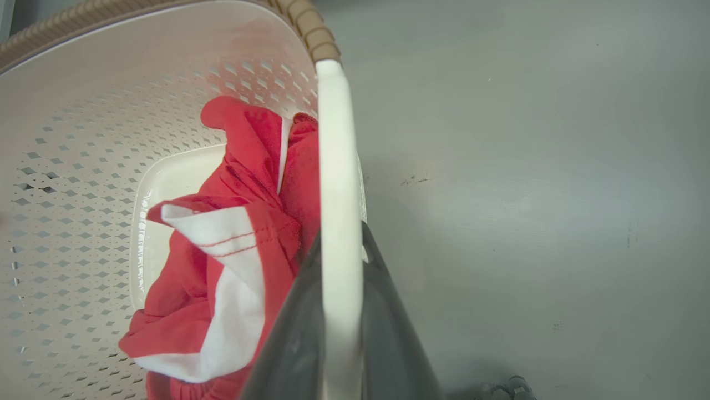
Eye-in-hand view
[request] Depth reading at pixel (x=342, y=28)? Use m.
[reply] 0.347 m
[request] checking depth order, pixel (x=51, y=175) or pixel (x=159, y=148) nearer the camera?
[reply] pixel (x=51, y=175)
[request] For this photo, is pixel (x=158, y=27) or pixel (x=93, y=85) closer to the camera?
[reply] pixel (x=158, y=27)
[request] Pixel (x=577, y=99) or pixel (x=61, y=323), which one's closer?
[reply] pixel (x=61, y=323)
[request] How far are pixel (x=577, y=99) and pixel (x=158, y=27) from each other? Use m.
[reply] 0.372 m
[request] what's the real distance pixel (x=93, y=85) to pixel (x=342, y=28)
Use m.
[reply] 0.280 m
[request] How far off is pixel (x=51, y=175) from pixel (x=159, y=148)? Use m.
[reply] 0.078 m
